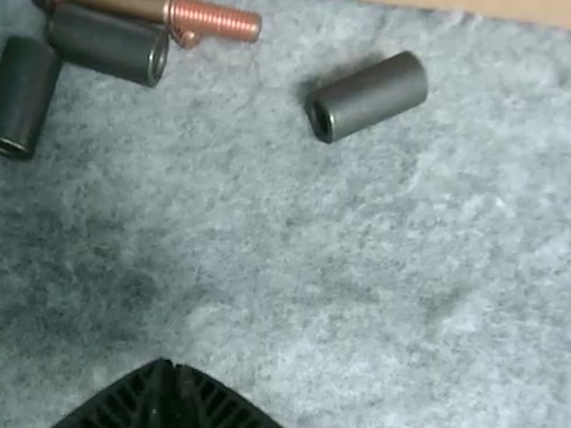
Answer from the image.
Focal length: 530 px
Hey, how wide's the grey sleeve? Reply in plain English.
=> 1.7cm wide.
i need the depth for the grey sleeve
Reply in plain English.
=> Estimated at 16.2cm.
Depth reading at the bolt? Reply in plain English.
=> The bolt sits about 16.4cm away.
